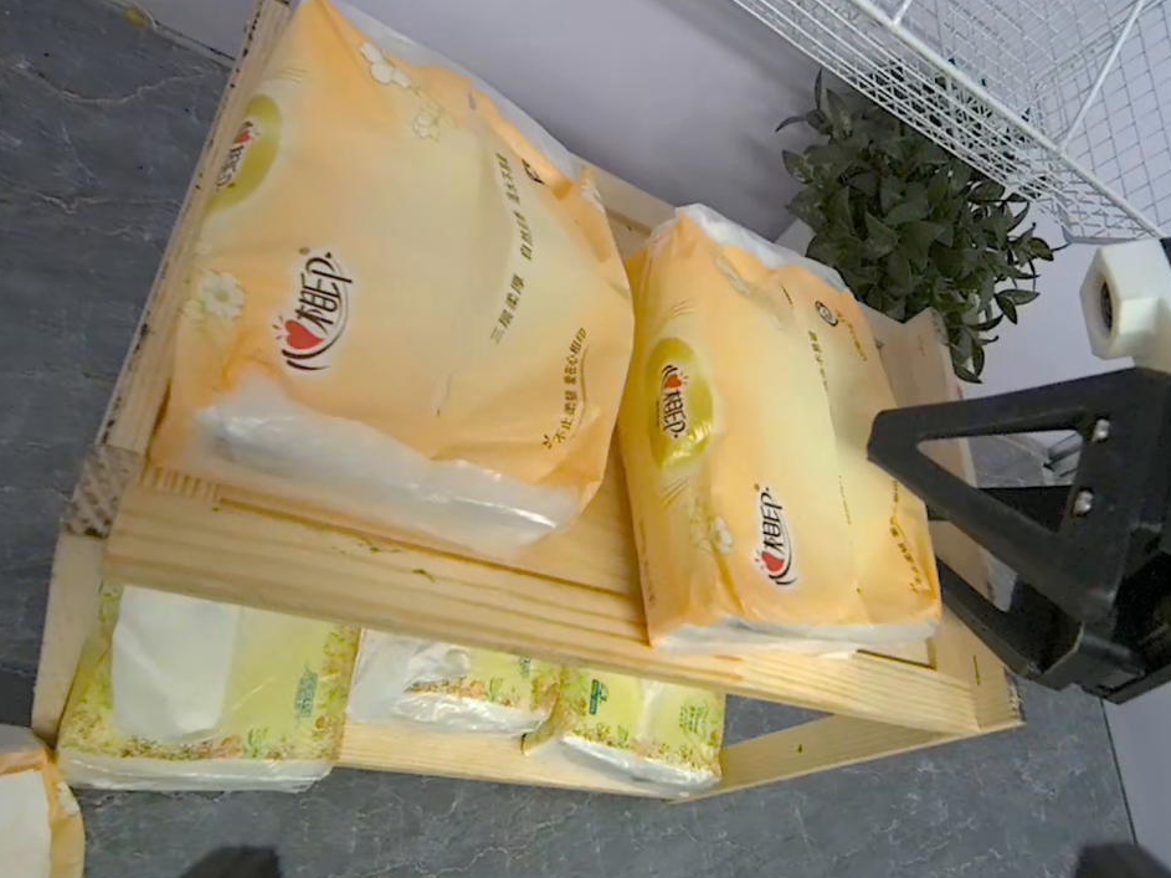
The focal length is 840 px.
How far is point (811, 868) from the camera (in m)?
0.513
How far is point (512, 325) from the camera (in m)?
0.212
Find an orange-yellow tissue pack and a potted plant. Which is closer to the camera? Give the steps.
Orange-yellow tissue pack: at (405, 329), depth ≈ 19.7 cm
Potted plant: at (918, 226), depth ≈ 49.0 cm
Depths: 19.7 < 49.0
Closer to the camera: orange-yellow tissue pack
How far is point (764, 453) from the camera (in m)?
0.247
